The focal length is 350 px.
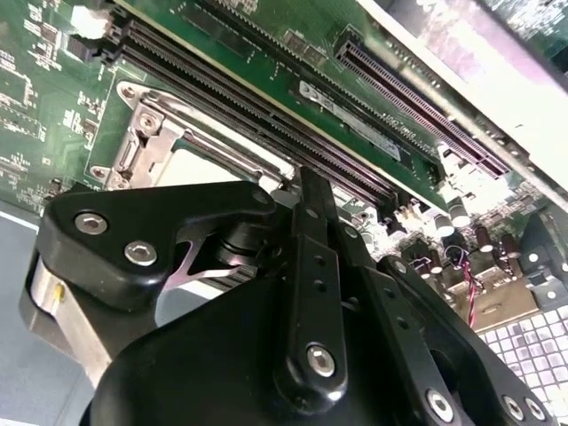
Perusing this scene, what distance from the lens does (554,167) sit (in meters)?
0.07

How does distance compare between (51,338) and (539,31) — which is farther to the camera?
(539,31)

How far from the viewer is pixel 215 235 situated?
0.11 meters

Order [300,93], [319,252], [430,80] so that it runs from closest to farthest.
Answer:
1. [430,80]
2. [319,252]
3. [300,93]

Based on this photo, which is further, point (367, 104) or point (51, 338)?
point (367, 104)

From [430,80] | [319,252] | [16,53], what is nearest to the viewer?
[430,80]

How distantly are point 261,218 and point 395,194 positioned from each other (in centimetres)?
8.5

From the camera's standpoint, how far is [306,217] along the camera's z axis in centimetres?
11.2

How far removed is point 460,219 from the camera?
0.557 feet

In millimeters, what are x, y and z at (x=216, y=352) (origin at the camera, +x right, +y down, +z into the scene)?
(-12, 25, 62)

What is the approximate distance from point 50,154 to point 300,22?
141mm

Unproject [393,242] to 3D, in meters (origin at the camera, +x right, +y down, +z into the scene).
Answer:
(0.063, 0.018, 0.199)

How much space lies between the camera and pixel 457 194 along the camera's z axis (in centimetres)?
17.0

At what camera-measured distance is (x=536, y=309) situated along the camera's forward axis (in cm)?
17.1

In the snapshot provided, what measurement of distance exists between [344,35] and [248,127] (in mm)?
52

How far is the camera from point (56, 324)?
7.8 cm

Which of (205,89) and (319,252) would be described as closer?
(319,252)

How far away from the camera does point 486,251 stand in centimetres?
18.0

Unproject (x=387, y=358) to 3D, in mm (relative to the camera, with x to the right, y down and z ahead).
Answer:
(22, 30, 73)

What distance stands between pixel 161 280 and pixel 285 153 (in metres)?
0.10

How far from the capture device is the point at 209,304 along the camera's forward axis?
0.07 metres

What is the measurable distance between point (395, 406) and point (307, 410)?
0.02 metres

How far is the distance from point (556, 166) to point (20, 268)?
242 mm
